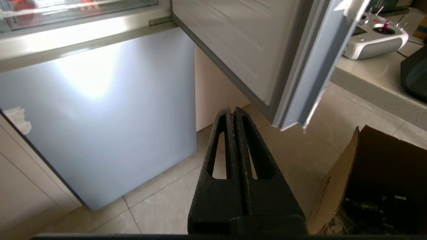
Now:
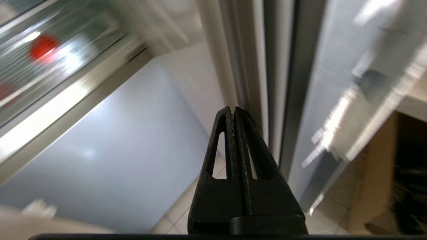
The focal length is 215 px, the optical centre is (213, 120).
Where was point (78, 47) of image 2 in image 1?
out of view
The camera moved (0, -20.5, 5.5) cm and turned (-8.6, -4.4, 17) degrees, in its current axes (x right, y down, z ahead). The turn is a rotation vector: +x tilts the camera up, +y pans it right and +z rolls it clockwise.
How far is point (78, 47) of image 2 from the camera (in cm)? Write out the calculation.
In image 1: out of view, so can't triangulate
Estimated depth ≈ 57.8 cm
